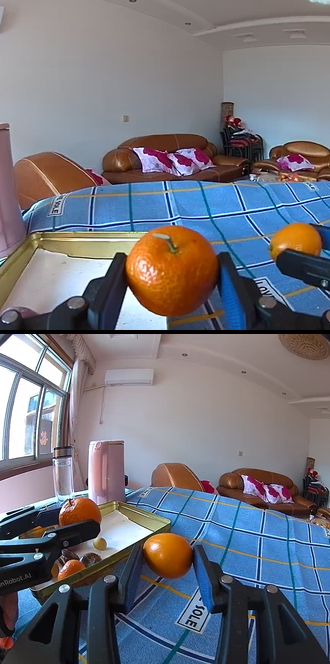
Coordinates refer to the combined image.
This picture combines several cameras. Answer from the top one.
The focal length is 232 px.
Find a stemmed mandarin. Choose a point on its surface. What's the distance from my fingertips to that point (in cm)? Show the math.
Where the fingertips would meet: at (171, 259), depth: about 13.1 cm
Stemmed mandarin: at (172, 269), depth: about 9.4 cm
Ahead = object depth - fingertip depth = 9.4 - 13.1 = -3.7 cm
Right of the fingertips: about 0.1 cm
Down from the fingertips: about -0.6 cm
Straight-line distance = sqrt(ahead^2 + right^2 + down^2) = sqrt((-3.7)^2 + 0.1^2 + (-0.6)^2) = 3.7 cm
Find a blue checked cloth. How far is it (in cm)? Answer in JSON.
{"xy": [254, 214], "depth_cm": 45.9}
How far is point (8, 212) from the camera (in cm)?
32.7
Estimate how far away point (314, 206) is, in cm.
47.7
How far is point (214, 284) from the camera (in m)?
0.10
